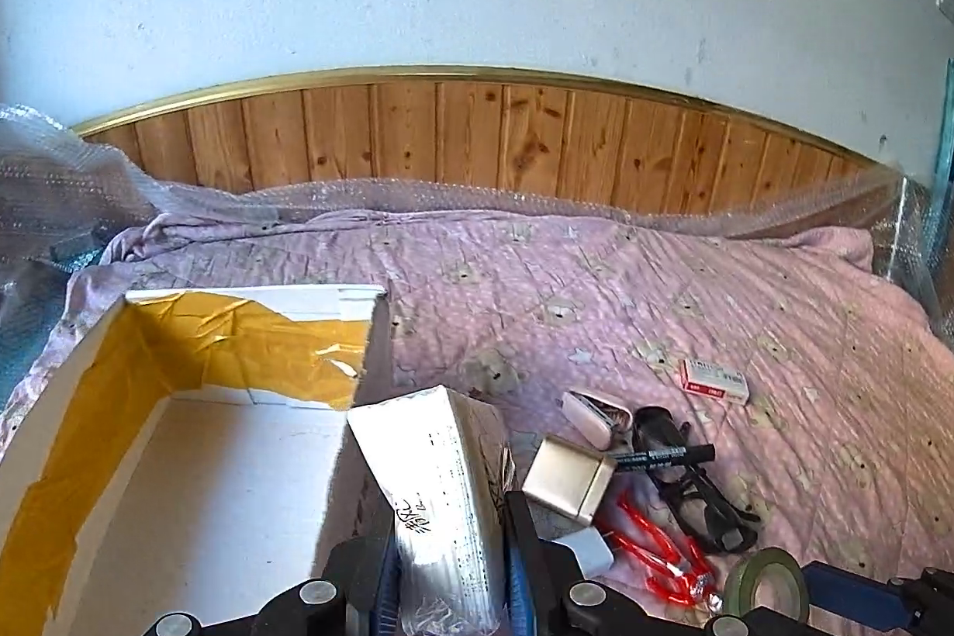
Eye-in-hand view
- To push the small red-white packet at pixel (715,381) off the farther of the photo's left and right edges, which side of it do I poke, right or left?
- right
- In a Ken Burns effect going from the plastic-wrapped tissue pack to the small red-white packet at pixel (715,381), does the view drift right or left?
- right
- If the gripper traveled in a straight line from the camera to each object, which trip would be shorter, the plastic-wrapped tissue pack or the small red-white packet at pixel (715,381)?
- the plastic-wrapped tissue pack
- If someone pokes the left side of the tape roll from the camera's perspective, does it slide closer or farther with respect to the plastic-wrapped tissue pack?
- farther
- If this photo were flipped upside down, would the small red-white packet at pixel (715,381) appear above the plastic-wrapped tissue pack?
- no
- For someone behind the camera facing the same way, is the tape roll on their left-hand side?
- no
